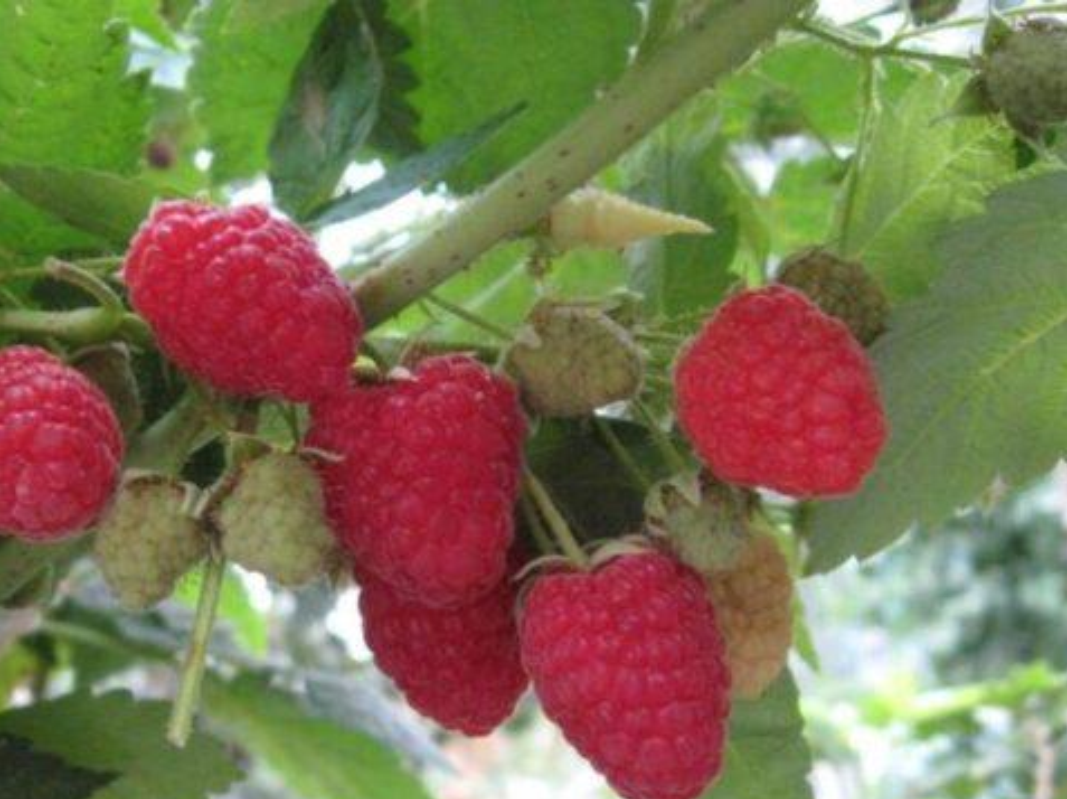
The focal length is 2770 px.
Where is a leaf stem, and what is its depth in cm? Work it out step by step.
Position in the image: (195, 654)
Endpoints: (175, 746), (220, 553)
Size in pixels = √((220 − 175)² + (746 − 553)²) = 198 px
Physical size ≈ 2.0 cm
Depth = focal length × physical size / size in pixels = 2770 × 2.0 / 198 = 28.0 cm
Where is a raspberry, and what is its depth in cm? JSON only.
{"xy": [631, 672], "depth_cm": 28.7}
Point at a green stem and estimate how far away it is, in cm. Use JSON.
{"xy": [16, 323], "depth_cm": 30.1}
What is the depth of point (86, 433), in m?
0.281
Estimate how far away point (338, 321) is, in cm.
28.7
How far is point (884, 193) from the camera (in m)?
0.345
